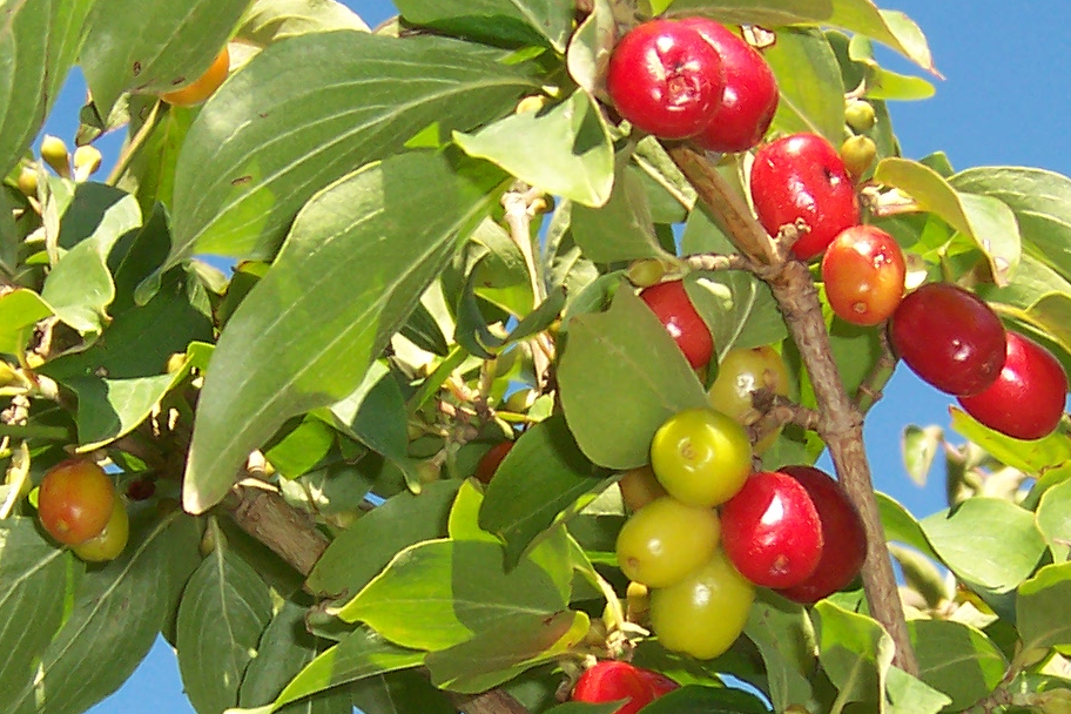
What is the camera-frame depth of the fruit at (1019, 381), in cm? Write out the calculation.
Opposite edges: (1045, 349), (989, 430)
Actual span parallel to the image plane: about 1.6 cm
Span in the image = sqrt((1045 - 989)^2 + (430 - 349)^2) = 98 px
Focal length: about 3120 px
Distance = focal length * actual span / span in the image = 3120 * 1.6 / 98 = 50.9 cm
